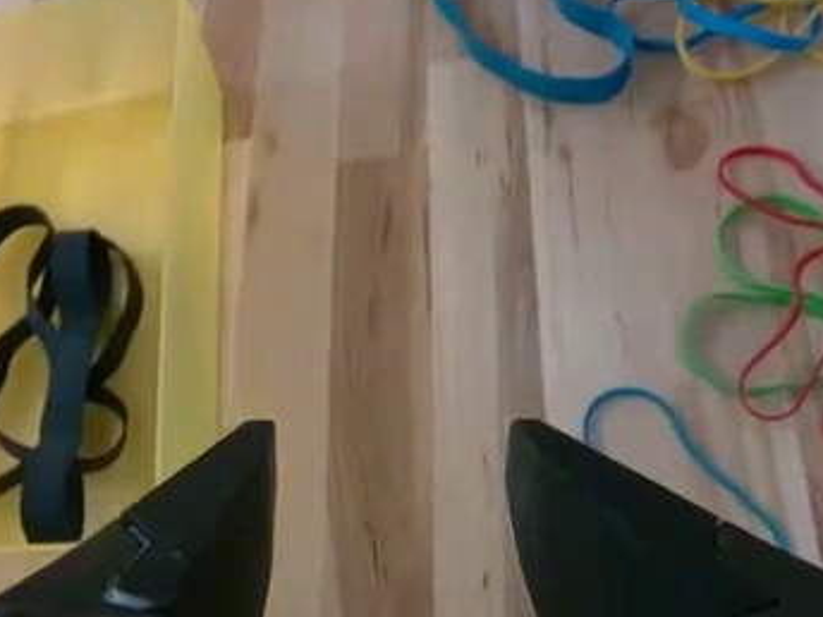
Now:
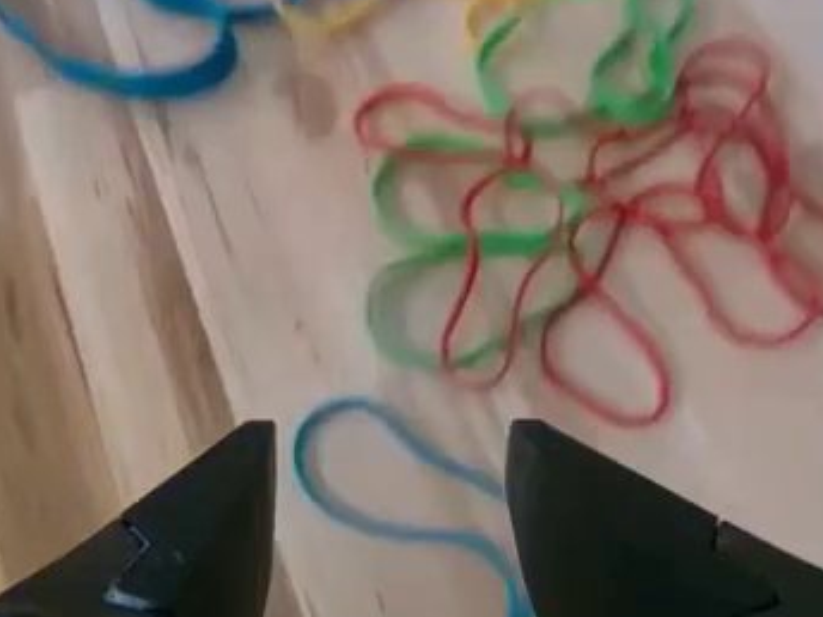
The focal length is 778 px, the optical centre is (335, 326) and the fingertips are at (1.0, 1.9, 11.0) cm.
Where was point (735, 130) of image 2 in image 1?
out of view
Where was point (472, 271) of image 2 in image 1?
[790, 322]
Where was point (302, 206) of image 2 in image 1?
[648, 222]
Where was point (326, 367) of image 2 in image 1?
[632, 357]
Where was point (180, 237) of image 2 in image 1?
[537, 215]
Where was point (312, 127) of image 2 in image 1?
[677, 159]
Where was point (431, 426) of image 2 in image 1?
[709, 436]
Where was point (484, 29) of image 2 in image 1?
out of view
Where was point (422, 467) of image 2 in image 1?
[692, 466]
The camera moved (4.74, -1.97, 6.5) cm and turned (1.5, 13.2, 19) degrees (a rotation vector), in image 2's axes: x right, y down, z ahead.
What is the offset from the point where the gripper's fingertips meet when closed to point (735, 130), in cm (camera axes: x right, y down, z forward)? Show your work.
Match in image 1: out of view, so can't triangulate
Depth ~ 26.1 cm
Right of the camera ~ 13.6 cm
Down from the camera ~ -6.7 cm
From the fingertips = (right, down, depth) - fingertips = (13.6, -6.7, 26.1) - (1.0, 1.9, 11.0) = (12.6, -8.6, 15.1) cm
Between the fingers? no
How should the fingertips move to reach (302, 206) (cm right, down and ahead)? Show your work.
Match in image 1: (648, 222)
Lens distortion: small
Corrected for the turn = (648, 222) rotated by (-1.5, -13.2, -19) degrees = (413, 186)
Shift in x = 413 - 302 = 111 px
Pixels from centre = 413 - 335 = 78 px
Depth = (focal length * move right - pixels from centre * move ahead) / shift = (778 * 4.74 - 78 * 6.5) / 111 = (3687.72 - 507) / 111 = 3180.72 / 111 = 28.7 cm
Right of the camera = (x - centre x) * depth / focal length = (302 - 335) * 28.7 / 778 = -1.2 cm
Down from the camera = (y - centre y) * depth / focal length = (206 - 326) * 28.7 / 778 = -4.4 cm
From the fingertips = (right, down, depth) - fingertips = (-1.2, -4.4, 28.7) - (1.0, 1.9, 11.0) = (-2.2, -6.3, 17.7) cm
Between the fingers? no
